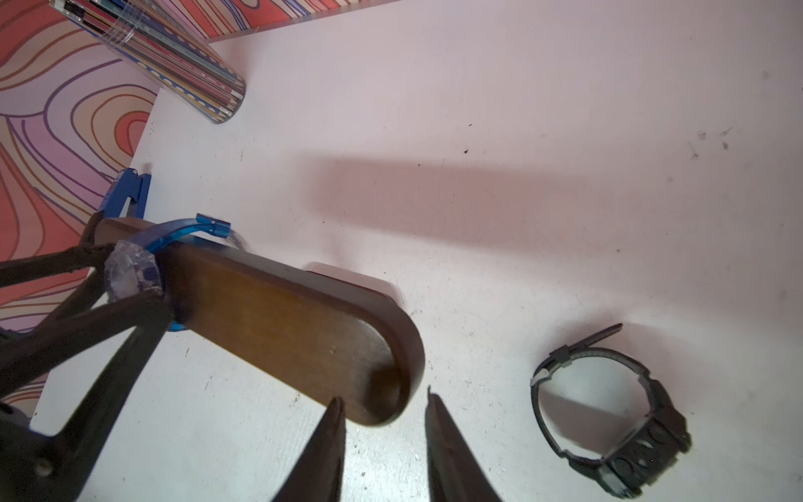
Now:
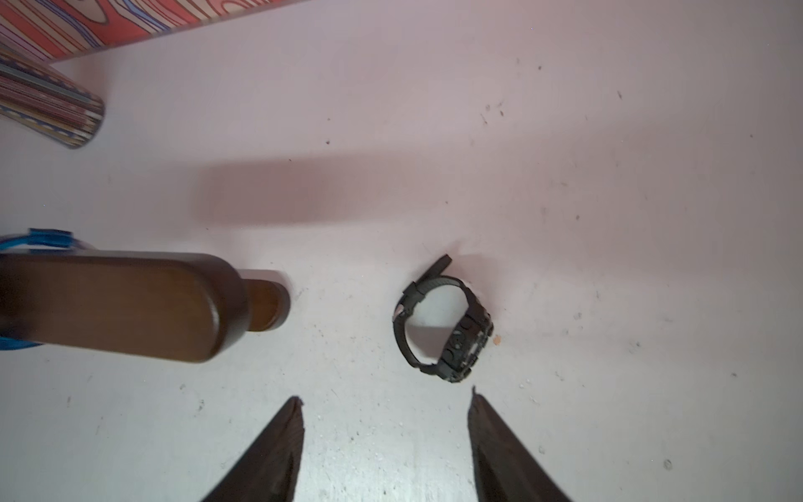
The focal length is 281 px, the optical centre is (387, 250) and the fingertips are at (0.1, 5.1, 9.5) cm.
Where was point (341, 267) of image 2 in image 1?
[464, 298]
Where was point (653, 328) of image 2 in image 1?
out of view
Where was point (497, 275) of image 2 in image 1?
[683, 363]
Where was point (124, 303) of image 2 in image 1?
[292, 333]
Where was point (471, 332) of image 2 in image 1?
[666, 448]
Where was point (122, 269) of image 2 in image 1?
[296, 298]
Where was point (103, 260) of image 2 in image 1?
[280, 283]
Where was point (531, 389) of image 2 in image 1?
out of view
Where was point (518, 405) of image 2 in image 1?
out of view
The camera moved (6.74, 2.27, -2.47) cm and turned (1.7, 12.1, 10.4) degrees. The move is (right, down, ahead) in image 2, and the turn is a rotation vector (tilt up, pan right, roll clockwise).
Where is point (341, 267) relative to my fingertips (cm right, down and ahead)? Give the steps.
Match in image 1: (464, 298)
Lens distortion: small
With the camera's turn undone = (464, 298) rotated by (-1.7, -12.1, -10.4) degrees = (411, 296)
Disparity in x = 411 − 341 = 70 px
Pixels from centre = 411 − 387 = 24 px
Depth = (focal length × move right − pixels from centre × move ahead) ÷ disparity = (281 × 6.74 − 24 × (-2.47)) ÷ 70 = (1893.94 − (-59.28)) ÷ 70 = 1953.22 ÷ 70 = 27.9 cm
Right of the camera = (x − centre x) × depth ÷ focal length = (341 − 387) × 27.9 ÷ 281 = -4.6 cm
Down from the camera = (y − centre y) × depth ÷ focal length = (267 − 250) × 27.9 ÷ 281 = 1.7 cm
From the fingertips = (right, down, depth) − fingertips = (-4.6, 1.7, 27.9) − (0.1, 5.1, 9.5) = (-4.7, -3.4, 18.4) cm
Would the fingertips close on that exact spot? no
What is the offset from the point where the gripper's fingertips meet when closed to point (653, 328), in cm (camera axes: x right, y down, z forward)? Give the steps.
Match in image 1: out of view, so can't triangulate
Depth by eye ≈ 21.2 cm
Right of the camera ≈ 20.1 cm
Down from the camera ≈ 5.5 cm
From the fingertips = (right, down, depth) − fingertips = (20.1, 5.5, 21.2) − (0.1, 5.1, 9.5) = (20.0, 0.4, 11.7) cm
Would the fingertips close on that exact spot? no
